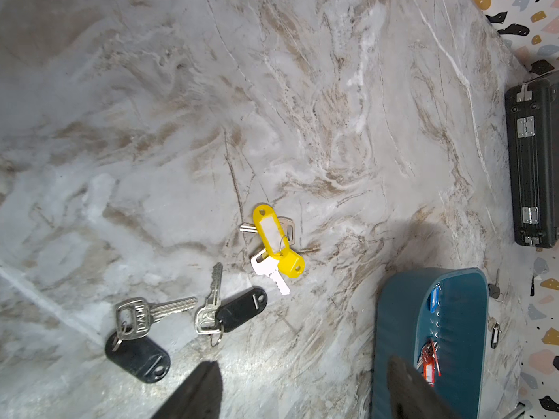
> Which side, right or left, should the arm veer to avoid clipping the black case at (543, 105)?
left
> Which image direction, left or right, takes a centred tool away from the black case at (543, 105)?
left
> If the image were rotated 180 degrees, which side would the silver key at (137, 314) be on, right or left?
right
